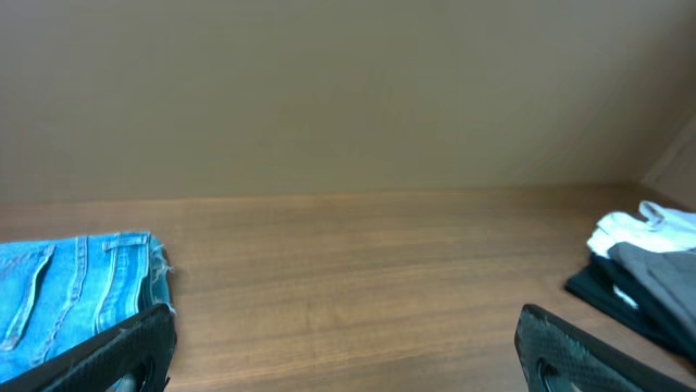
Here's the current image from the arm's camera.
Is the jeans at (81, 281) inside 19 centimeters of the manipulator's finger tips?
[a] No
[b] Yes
[a]
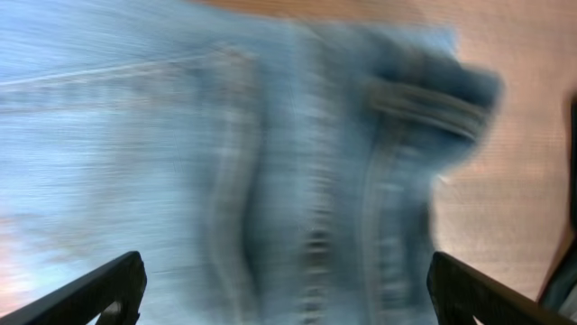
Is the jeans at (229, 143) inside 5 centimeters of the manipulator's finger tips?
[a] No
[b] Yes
[a]
